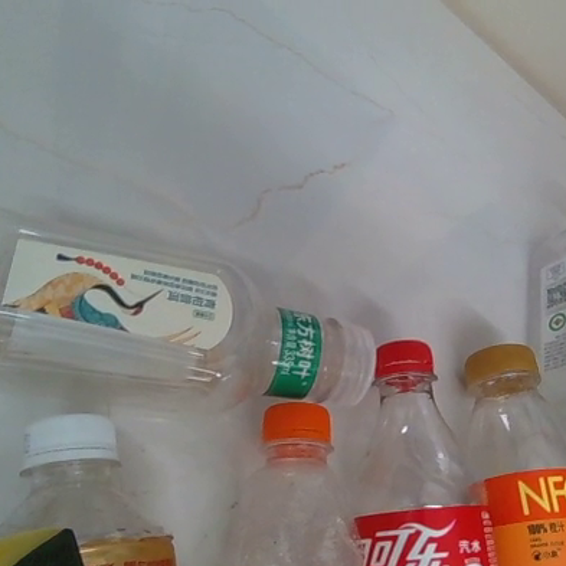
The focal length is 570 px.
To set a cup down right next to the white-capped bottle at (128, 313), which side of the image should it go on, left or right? left
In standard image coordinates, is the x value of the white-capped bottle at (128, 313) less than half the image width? yes
